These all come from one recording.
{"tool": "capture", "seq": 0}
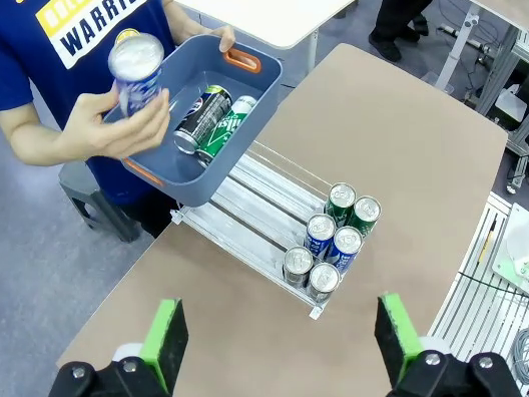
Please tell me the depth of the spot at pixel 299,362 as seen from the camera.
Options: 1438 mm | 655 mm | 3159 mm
655 mm
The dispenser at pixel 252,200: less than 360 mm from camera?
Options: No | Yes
No
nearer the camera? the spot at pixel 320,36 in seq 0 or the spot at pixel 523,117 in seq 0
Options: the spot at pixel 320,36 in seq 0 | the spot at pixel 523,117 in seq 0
the spot at pixel 523,117 in seq 0
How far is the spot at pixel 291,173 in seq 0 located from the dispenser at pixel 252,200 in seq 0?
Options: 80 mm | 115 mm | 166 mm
115 mm
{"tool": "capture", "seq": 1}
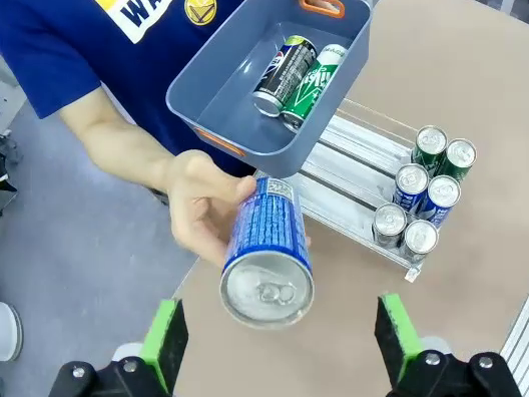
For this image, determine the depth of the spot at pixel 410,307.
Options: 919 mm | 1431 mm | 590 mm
590 mm
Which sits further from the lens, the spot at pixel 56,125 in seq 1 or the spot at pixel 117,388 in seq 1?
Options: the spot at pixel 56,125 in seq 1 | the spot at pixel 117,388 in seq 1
the spot at pixel 56,125 in seq 1
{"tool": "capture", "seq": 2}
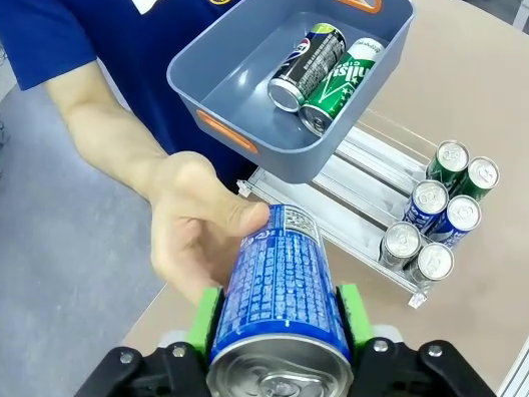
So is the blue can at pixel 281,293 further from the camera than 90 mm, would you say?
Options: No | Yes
Yes
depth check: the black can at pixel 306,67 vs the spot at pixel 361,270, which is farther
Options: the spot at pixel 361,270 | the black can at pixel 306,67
the spot at pixel 361,270
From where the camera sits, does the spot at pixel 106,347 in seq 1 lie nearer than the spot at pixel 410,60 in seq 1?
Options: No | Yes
No
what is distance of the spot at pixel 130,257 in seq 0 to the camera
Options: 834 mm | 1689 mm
1689 mm
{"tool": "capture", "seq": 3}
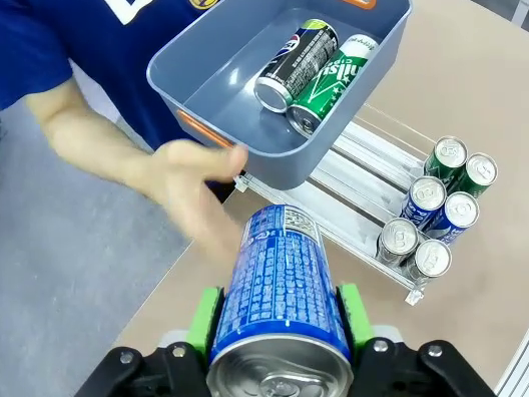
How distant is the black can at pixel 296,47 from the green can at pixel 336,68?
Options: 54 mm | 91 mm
54 mm
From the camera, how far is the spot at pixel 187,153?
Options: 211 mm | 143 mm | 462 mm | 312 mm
312 mm
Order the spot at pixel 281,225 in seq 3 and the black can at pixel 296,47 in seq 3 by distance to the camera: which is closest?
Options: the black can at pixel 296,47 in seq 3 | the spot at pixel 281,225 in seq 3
the spot at pixel 281,225 in seq 3
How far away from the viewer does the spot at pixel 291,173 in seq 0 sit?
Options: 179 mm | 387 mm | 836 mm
836 mm
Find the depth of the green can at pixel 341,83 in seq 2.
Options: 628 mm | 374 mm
374 mm
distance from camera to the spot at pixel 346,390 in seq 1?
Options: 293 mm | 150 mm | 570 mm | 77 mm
570 mm
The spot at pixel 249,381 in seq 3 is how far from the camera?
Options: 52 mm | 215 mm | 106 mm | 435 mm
106 mm
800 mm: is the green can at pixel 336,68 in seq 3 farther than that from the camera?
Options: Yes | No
No
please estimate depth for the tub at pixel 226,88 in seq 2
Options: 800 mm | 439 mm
439 mm
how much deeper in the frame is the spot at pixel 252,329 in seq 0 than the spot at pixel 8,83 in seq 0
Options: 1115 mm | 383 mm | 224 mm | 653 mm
224 mm
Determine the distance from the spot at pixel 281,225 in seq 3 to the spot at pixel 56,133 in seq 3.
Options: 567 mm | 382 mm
382 mm
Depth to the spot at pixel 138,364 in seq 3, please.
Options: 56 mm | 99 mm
99 mm
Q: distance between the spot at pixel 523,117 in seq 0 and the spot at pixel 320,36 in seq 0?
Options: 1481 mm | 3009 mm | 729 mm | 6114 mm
1481 mm
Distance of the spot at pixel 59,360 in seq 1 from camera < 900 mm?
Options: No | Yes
No
